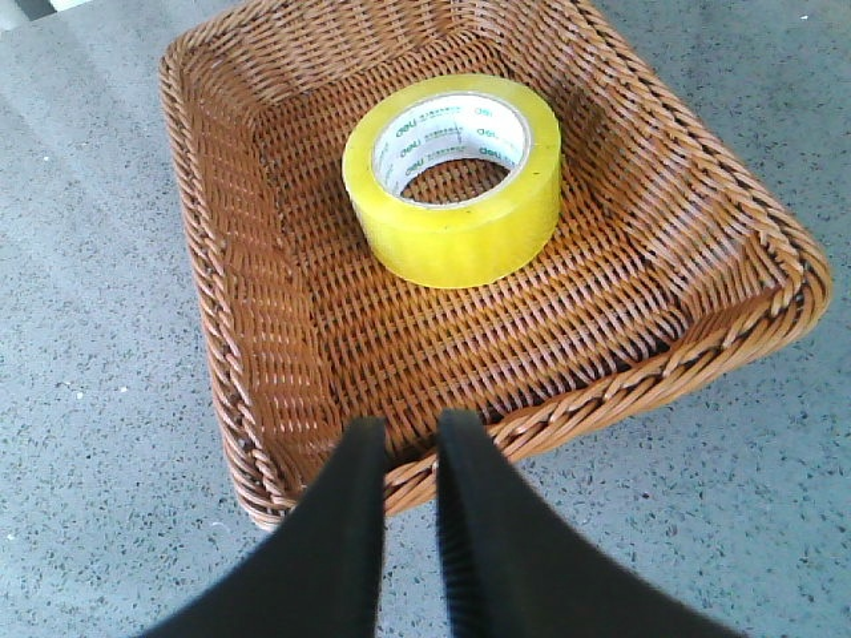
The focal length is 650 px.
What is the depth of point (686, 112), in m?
0.31
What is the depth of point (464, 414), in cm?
10.7
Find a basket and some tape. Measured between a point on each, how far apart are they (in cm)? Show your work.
Basket: at (674, 273), depth ≈ 31.2 cm
Tape: at (462, 245), depth ≈ 30.7 cm
Difference across the image ≈ 10.2 cm
Depth difference = 31.2 - 30.7 = 0.5 cm
Straight-line distance = sqrt(difference across the image^2 + depth difference^2) = sqrt(10.2^2 + 0.5^2) = 10.2 cm
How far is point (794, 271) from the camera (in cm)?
25.2
